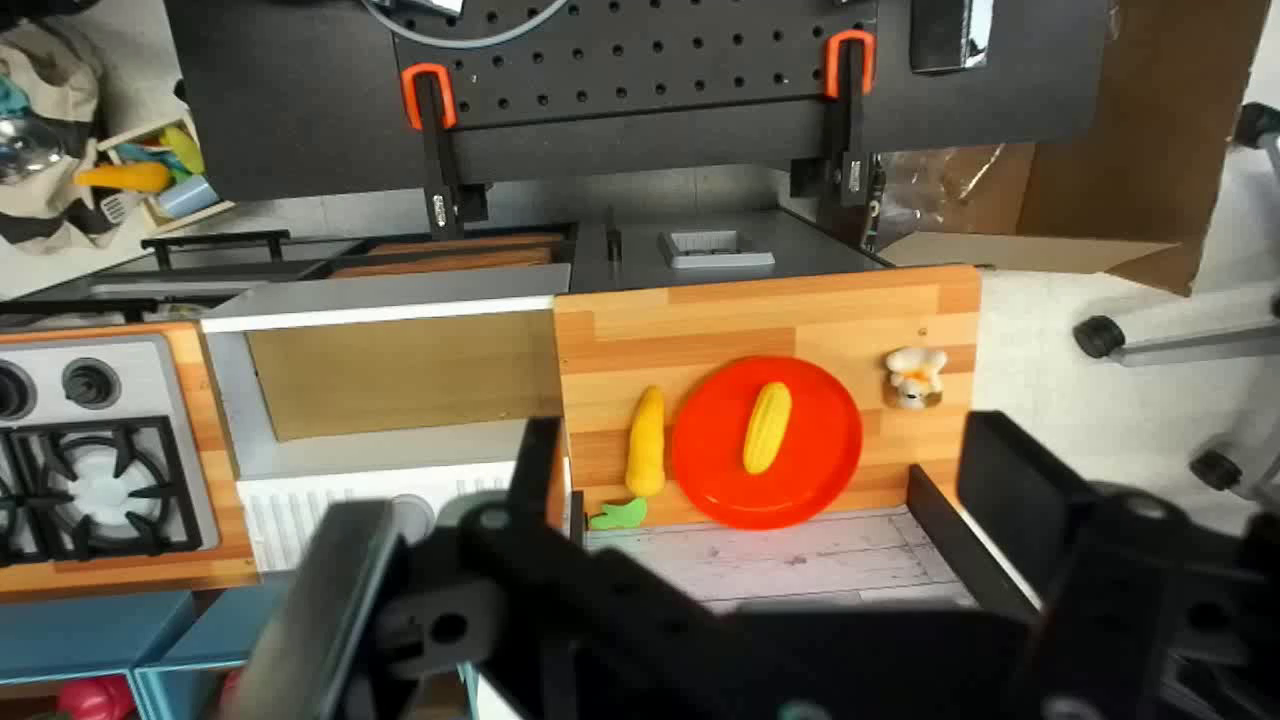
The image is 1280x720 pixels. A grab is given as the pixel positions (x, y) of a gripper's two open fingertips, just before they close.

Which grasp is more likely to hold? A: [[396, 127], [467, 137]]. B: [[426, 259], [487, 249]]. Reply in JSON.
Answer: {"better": "A", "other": "misses"}

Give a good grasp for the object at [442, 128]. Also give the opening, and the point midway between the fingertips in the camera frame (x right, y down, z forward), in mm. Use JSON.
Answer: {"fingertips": [[414, 155], [470, 150]], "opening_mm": 36, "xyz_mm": [-128, -136, 476]}

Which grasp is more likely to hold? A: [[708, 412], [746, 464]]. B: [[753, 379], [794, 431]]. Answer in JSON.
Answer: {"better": "B", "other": "finger_hits_object"}

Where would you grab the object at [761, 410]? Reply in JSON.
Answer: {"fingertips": [[736, 420], [790, 434]]}

